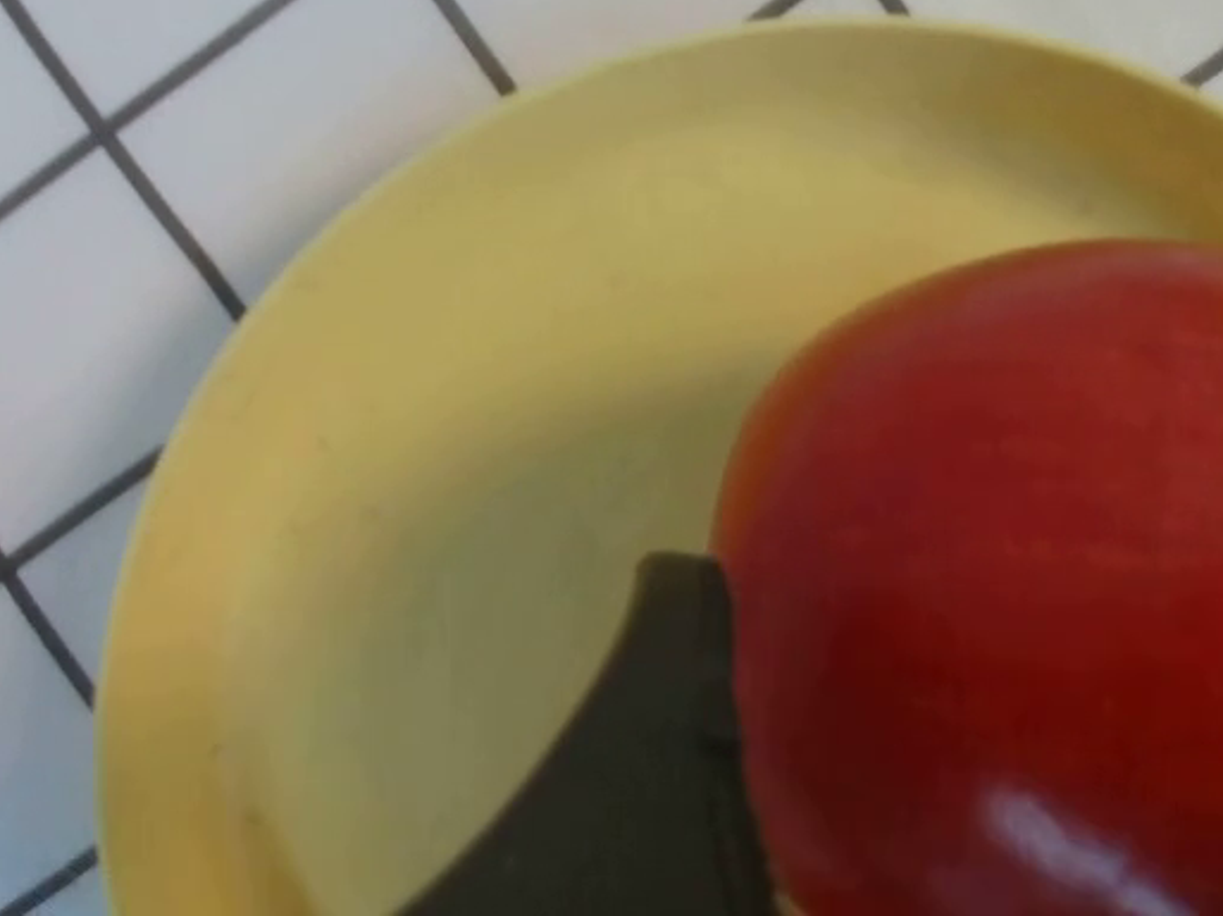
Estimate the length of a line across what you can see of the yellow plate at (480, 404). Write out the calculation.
Actual size ≈ 15.8 cm
Opposite edges: (97, 724), (1145, 78)
Apparent size = √((1145 − 97)² + (724 − 78)²) = 1231 px
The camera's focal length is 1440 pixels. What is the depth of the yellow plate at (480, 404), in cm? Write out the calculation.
Distance from the camera = focal length × actual size / apparent size = 1440 × 15.8 / 1231 = 18.5 cm
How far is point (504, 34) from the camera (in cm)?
20.1
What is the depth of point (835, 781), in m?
0.104
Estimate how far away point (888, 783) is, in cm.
10.1
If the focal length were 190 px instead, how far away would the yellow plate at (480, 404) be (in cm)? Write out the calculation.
Distance from the camera = focal length × actual size / apparent size = 190 × 15.8 / 1231 = 2.4 cm
